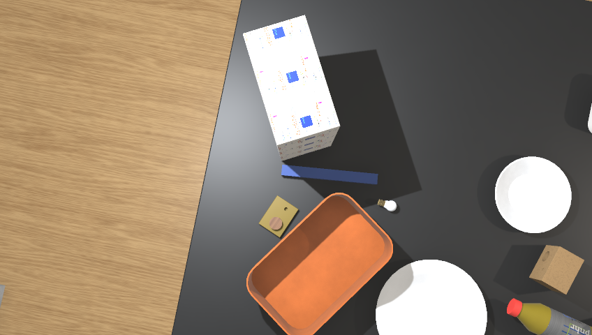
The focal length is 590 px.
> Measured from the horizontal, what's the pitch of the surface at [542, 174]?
29 degrees
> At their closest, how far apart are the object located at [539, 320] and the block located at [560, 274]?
3.1cm
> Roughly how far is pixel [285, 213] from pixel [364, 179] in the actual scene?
16.0cm
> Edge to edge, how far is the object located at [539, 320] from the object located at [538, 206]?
12.2cm
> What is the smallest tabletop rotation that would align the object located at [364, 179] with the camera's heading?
83 degrees
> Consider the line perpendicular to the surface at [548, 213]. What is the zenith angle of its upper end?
30 degrees
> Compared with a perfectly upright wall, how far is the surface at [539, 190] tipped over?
90 degrees
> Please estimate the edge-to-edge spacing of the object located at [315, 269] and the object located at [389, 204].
3.2cm
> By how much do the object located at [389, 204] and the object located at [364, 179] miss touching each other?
2.7cm
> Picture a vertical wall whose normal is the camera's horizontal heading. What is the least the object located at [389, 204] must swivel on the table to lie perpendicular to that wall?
71 degrees
